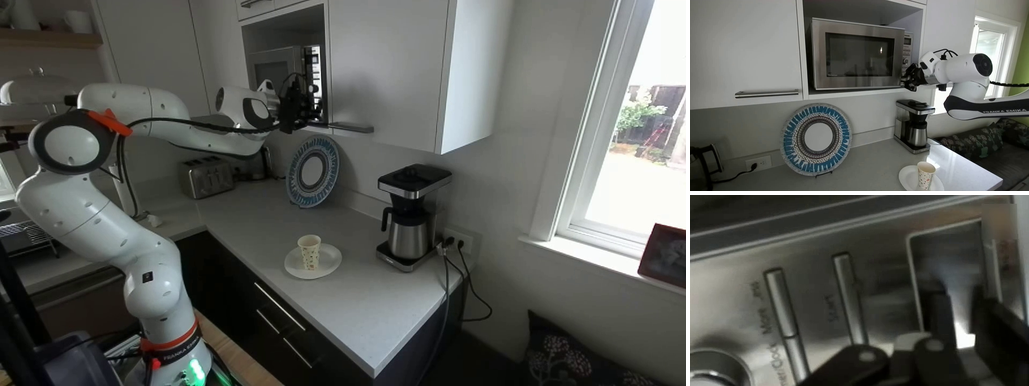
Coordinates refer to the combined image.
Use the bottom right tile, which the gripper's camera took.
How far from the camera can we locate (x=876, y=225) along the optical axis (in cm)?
14.2

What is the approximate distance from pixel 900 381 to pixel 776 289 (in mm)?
47

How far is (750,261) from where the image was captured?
0.14m

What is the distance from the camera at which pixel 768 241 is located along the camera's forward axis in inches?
5.41

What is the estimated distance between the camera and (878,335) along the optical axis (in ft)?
0.50

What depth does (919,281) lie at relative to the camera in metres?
0.15

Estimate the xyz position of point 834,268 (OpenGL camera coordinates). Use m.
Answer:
(-0.008, 0.007, -0.143)

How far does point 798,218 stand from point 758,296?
1.19 inches

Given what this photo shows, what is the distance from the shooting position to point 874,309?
149 mm

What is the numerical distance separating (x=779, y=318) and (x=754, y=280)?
0.01 m

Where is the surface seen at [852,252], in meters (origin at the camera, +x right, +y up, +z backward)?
(-0.002, 0.012, -0.143)

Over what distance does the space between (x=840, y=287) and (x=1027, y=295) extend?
0.222 ft

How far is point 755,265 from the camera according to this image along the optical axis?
138mm

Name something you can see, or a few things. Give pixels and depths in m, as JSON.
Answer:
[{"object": "glossy rectangular button", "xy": [948, 253], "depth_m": 0.149}]

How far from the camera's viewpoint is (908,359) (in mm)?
128
